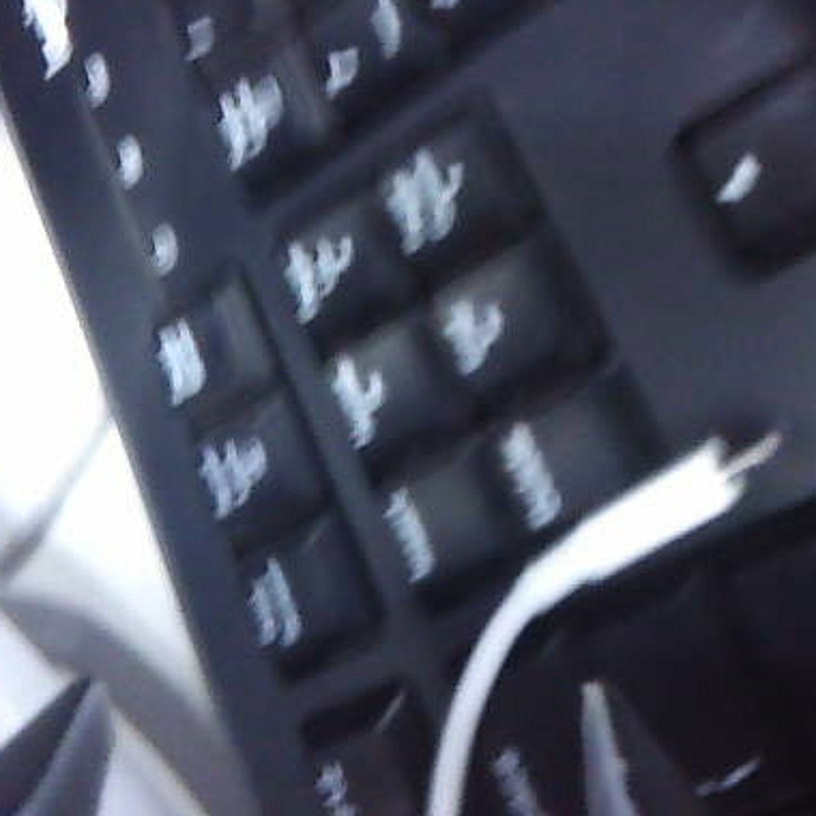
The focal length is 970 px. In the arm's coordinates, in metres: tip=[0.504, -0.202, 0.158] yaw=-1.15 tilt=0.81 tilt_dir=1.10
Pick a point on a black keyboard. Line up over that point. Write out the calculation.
Black keyboard: pixel (456, 198)
Spot straight below the gripper: (503, 629)
Error right in the picture ≈ -0.006 m
Error up in the picture ≈ 0.054 m
Picture right, in the arm's axes = (cos(yaw), sin(yaw)) = (cos(-1.15), sin(-1.15)) = (0.408, -0.913)
Picture up, in the arm's axes = (-sin(yaw), cos(yaw)) = (0.913, 0.408)
Move = error right * picture right + error up * picture up = -0.006 * (0.408, -0.913) + 0.054 * (0.913, 0.408) = (0.047, 0.028) m
New position = tip + move = (0.504, -0.202) + (0.047, 0.028) = (0.551, -0.174) m
Distance to move = sqrt(0.047^2 + 0.028^2) = 0.055 m
Lined up already (within 0.02 m)? 0.055 >= 0.02, so no
